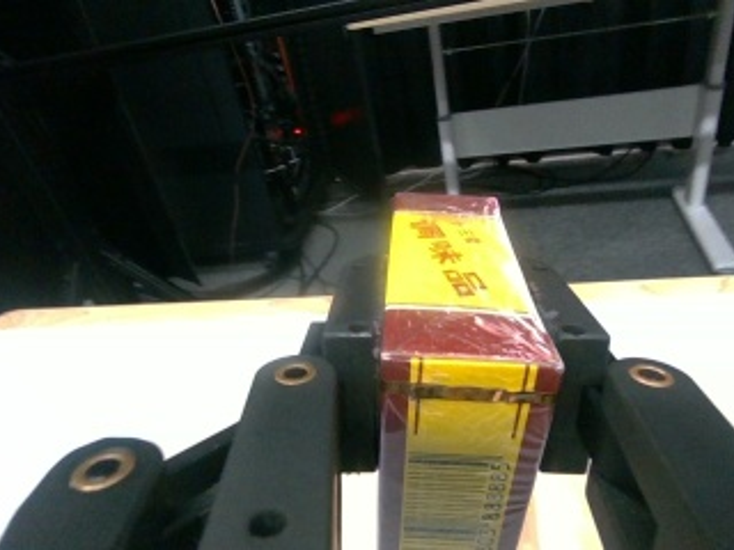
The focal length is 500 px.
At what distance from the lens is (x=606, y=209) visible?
1.696m

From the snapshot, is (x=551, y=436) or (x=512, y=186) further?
(x=512, y=186)

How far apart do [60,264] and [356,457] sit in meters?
1.571

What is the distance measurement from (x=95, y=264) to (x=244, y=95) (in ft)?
2.086

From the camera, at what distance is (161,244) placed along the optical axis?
1.459 m

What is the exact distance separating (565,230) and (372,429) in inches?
67.02

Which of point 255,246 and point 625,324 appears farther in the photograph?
point 255,246

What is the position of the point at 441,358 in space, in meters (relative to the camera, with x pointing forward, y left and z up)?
(0.072, -0.011, -0.012)

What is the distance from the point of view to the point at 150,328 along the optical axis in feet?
1.382

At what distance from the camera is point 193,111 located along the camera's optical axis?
4.516 ft

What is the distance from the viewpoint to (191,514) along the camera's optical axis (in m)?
0.064

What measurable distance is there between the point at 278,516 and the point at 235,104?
4.868ft

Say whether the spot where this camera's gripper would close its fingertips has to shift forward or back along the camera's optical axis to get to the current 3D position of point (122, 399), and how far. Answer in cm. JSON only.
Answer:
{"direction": "forward", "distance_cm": 24.1}

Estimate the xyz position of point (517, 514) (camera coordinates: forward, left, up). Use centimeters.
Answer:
(8.6, -2.6, -4.2)

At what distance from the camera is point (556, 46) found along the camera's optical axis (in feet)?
5.276

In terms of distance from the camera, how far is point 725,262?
128.4 cm

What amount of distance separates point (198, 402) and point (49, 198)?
1.200 metres

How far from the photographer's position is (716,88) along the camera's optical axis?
128.5cm

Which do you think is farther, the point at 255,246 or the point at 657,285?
the point at 255,246

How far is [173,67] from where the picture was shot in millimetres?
1310

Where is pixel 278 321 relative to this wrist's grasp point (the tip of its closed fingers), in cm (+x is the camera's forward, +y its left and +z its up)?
(28.5, 8.4, -2.9)

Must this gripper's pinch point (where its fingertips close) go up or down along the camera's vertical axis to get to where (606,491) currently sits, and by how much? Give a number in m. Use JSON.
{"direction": "down", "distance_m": 0.024}

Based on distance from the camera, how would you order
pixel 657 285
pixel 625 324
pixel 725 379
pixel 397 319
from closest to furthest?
pixel 397 319
pixel 725 379
pixel 625 324
pixel 657 285

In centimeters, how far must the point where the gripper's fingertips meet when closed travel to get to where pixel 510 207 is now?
182.1

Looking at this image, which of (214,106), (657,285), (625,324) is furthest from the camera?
(214,106)

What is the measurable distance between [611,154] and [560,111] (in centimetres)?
63.5

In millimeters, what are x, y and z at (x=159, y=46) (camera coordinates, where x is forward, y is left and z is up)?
(1032, 421, 465)
